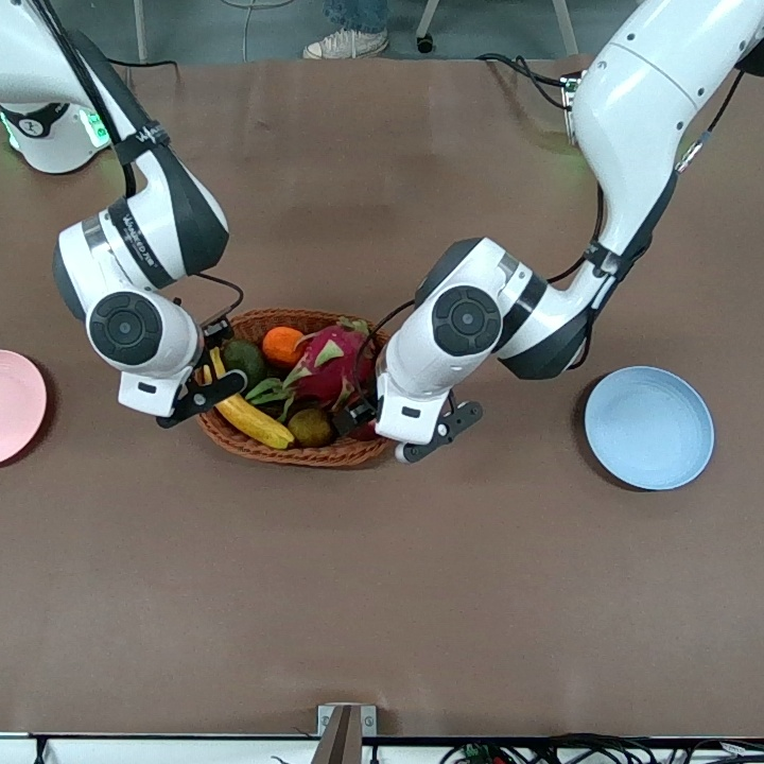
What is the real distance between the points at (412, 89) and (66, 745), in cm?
123.8
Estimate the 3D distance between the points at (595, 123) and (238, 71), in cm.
91.4
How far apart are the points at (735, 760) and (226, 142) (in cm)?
126.8
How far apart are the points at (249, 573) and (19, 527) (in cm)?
36.2
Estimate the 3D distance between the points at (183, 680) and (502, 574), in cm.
48.4
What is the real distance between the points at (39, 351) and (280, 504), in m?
0.48
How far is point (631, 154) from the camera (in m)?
0.65
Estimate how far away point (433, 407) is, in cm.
78.9
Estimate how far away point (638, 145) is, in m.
0.65
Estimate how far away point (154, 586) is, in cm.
103.2
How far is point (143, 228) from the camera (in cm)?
68.7
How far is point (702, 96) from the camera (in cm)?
63.7
